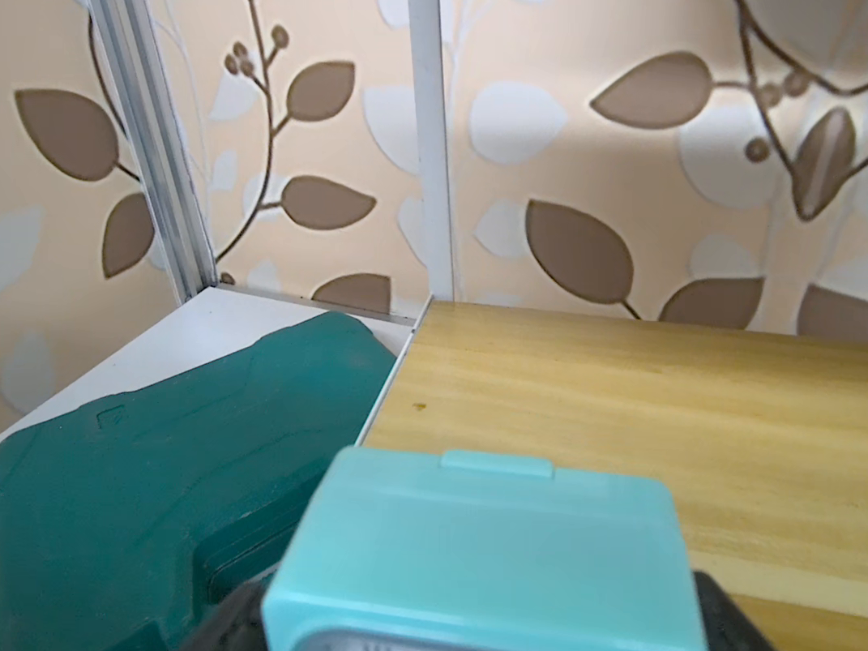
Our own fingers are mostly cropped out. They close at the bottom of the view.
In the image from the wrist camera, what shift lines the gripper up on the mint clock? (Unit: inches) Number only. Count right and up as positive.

0.1, 1.0

